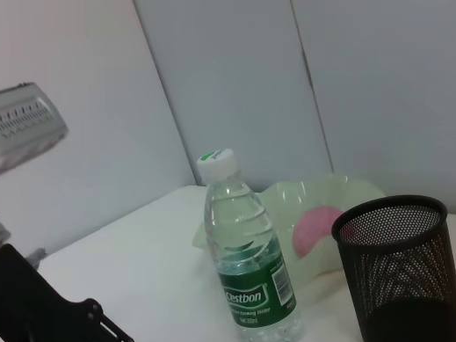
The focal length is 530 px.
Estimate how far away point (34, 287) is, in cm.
36.7
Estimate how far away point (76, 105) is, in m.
0.910
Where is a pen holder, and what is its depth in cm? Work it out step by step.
Pixel: (381, 251)
Edges: (349, 289), (455, 271)
Size in pixels = √((455 − 349)² + (289 − 271)²) = 108 px
Real size ≈ 7.6 cm
Depth = focal length × real size / size in pixels = 530 × 7.6 / 108 = 37.3 cm
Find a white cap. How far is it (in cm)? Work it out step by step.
Pixel: (219, 164)
Edges: (198, 172), (236, 159)
Size in pixels = √((236 − 198)² + (172 − 159)²) = 40 px
Real size ≈ 3.2 cm
Depth = focal length × real size / size in pixels = 530 × 3.2 / 40 = 42.4 cm
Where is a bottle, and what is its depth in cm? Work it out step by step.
Pixel: (242, 241)
Edges: (214, 261), (277, 240)
Size in pixels = √((277 − 214)² + (261 − 240)²) = 66 px
Real size ≈ 5.7 cm
Depth = focal length × real size / size in pixels = 530 × 5.7 / 66 = 45.8 cm
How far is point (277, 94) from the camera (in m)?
0.749
